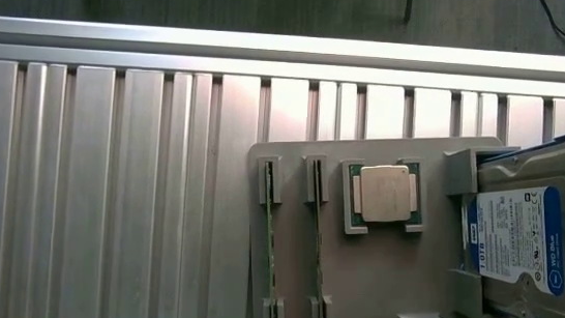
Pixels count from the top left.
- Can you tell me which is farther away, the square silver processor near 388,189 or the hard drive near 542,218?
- The square silver processor.
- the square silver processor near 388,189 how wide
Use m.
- Roughly 0.043 meters.
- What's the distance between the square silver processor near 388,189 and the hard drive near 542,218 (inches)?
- Roughly 4.4 inches.
